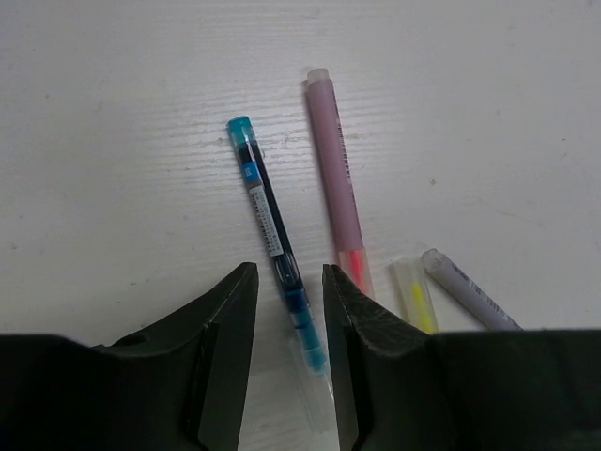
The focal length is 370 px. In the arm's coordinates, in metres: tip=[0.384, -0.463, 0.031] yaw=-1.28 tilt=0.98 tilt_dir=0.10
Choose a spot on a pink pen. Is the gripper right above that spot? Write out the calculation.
Pink pen: at (320, 86)
Spot straight below the gripper: (285, 270)
Offset right in the picture ≈ 0.016 m
Offset up in the picture ≈ 0.080 m
Picture right, in the arm's axes = (cos(yaw), sin(yaw)) = (cos(-1.28), sin(-1.28)) = (0.287, -0.958)
Picture up, in the arm's axes = (-sin(yaw), cos(yaw)) = (0.958, 0.287)
Move = offset right × picture right + offset up × picture up = 0.016 × (0.287, -0.958) + 0.080 × (0.958, 0.287) = (0.081, 0.008) m
Goal = tip + move = (0.384, -0.463) + (0.081, 0.008) = (0.465, -0.455) m
Length of the move = √(0.081² + 0.008²) = 0.081 m
Lined up (within 0.02 m)? 0.081 ≥ 0.02, so no
